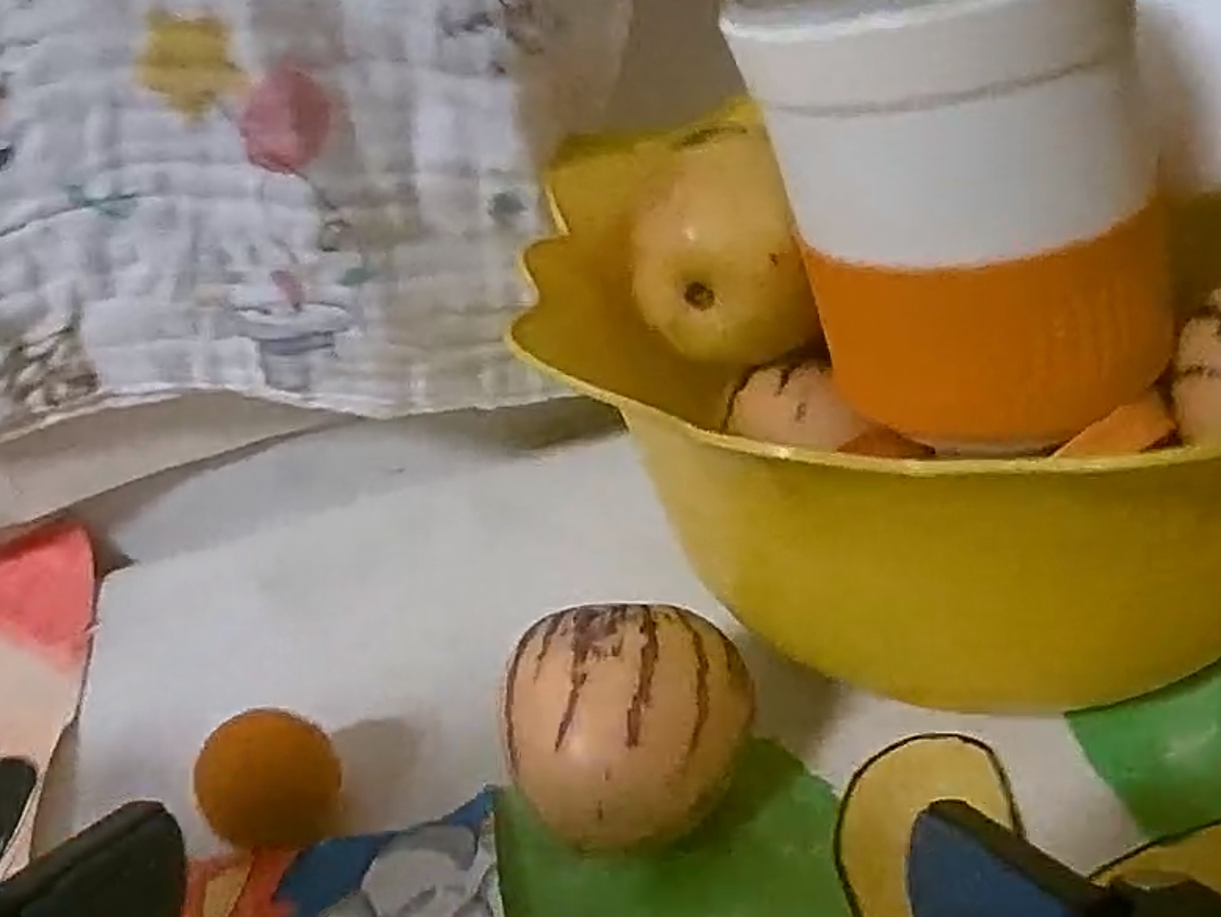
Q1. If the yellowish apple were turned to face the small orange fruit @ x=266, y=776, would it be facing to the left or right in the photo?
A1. Left

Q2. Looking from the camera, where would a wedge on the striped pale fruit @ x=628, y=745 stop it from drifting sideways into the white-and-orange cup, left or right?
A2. Right

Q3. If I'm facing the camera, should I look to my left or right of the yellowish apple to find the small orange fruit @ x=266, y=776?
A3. Right

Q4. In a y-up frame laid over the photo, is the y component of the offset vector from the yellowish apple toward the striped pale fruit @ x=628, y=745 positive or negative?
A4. Negative

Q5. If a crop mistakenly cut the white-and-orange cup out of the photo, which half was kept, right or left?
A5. Left

